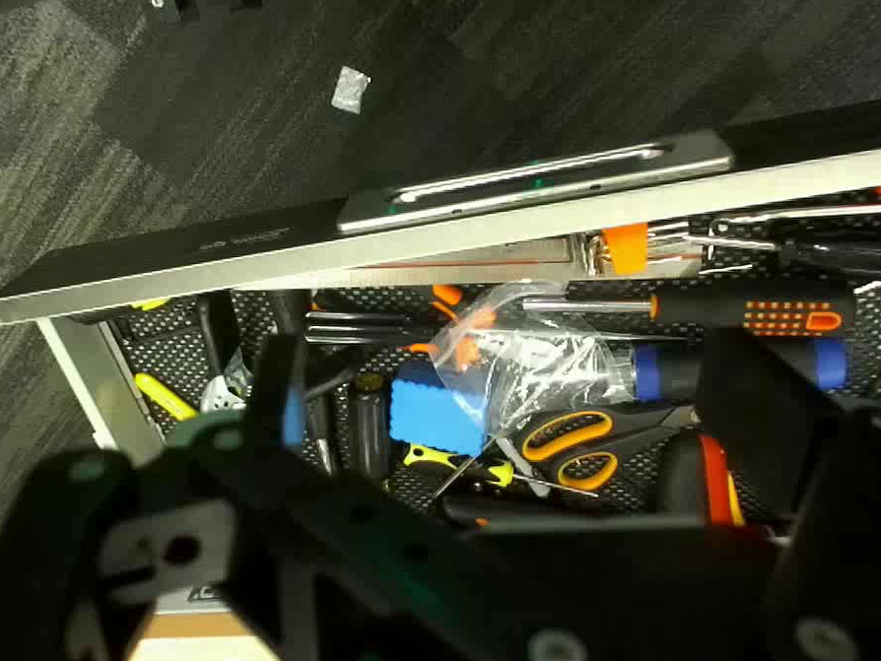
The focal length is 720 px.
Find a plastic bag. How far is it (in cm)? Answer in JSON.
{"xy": [525, 359], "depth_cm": 46.0}
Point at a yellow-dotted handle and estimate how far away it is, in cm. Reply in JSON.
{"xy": [153, 388], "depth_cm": 52.5}
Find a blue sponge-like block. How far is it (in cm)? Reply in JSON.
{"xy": [433, 423], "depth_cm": 47.8}
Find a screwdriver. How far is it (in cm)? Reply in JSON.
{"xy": [775, 307], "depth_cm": 40.5}
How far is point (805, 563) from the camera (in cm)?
7.7
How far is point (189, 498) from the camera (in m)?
0.111
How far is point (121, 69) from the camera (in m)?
1.164
